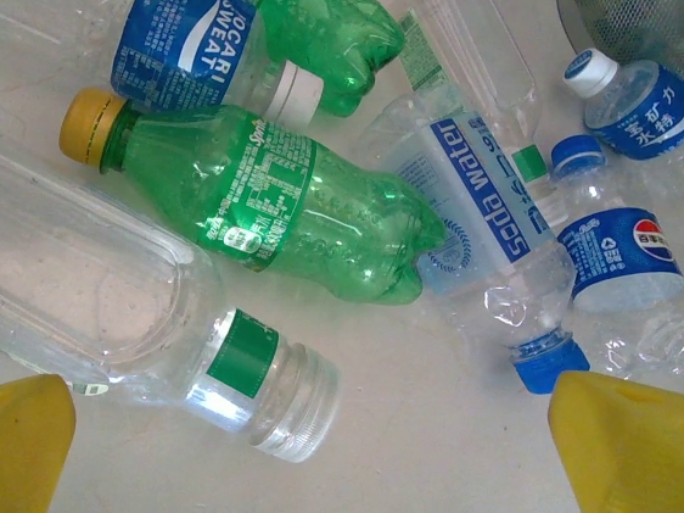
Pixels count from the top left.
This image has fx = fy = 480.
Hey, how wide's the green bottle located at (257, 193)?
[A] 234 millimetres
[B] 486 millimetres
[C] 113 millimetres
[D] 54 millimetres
D
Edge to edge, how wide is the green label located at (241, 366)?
18 millimetres.
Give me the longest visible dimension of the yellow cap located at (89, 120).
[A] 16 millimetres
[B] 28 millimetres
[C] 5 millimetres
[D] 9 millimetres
B
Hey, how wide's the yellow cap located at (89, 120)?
17 millimetres.
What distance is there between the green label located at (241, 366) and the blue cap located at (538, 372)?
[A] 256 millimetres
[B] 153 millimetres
B
